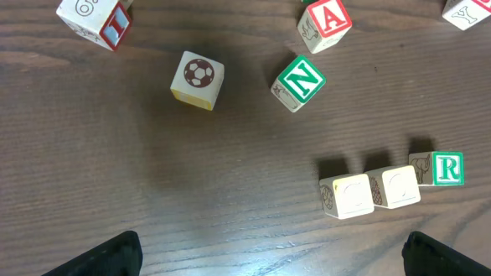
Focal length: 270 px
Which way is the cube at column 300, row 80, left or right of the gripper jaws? Right.
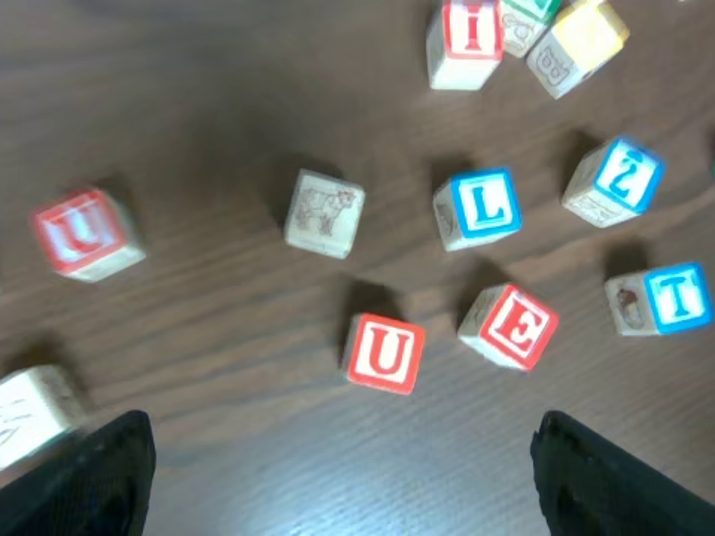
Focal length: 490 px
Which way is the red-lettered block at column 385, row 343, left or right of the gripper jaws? Right.
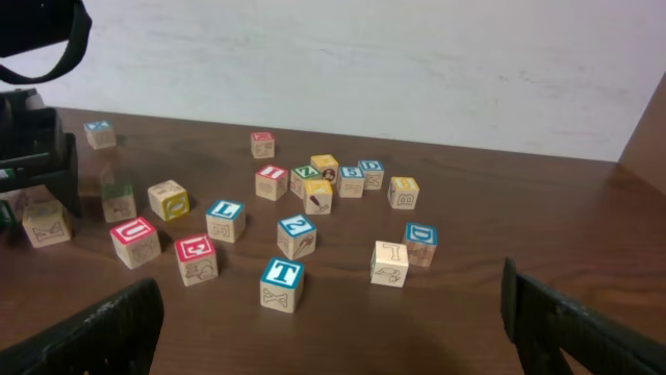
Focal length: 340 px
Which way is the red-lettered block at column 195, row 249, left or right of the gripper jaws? Left.
